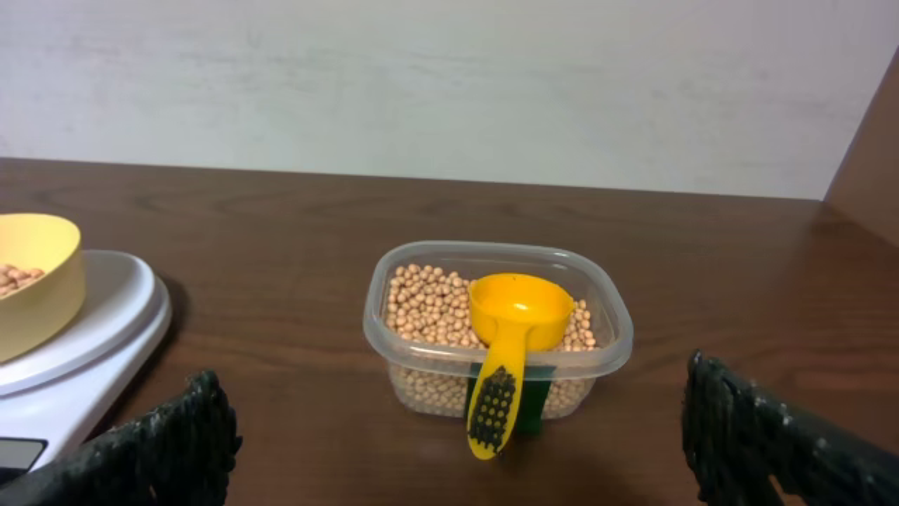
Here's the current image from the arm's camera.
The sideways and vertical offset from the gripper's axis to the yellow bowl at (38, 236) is 278 mm left and 48 mm down.
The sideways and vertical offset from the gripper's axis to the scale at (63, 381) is 227 mm left and 111 mm down.
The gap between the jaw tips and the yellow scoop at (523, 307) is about 213 mm.
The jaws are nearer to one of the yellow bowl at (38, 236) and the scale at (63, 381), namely the scale.
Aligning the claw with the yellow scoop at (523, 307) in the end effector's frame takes 50 mm right and 88 mm down.
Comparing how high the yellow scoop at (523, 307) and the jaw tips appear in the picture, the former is higher.
